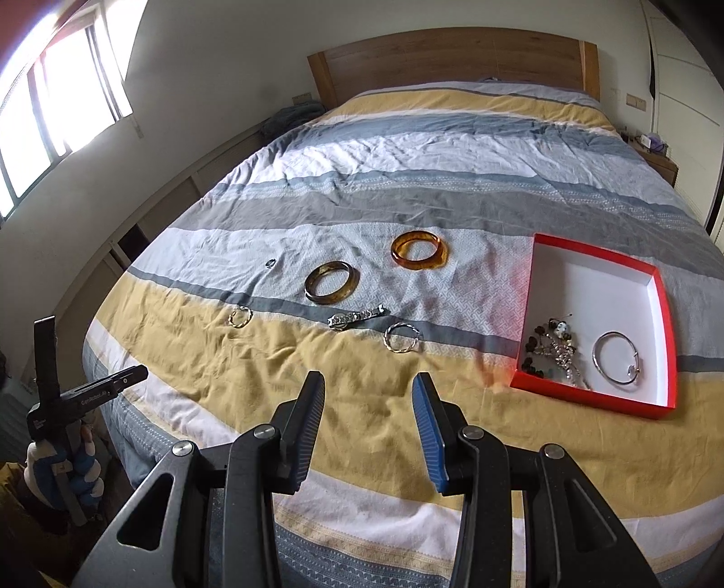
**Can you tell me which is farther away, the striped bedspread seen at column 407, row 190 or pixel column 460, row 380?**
The striped bedspread seen at column 407, row 190

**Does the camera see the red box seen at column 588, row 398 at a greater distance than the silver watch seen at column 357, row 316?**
No

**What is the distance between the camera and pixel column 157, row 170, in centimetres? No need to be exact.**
106 cm

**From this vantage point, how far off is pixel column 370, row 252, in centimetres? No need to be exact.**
42 cm

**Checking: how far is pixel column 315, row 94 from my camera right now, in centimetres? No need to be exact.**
158 cm

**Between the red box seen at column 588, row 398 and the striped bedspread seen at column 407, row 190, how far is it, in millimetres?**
487 mm

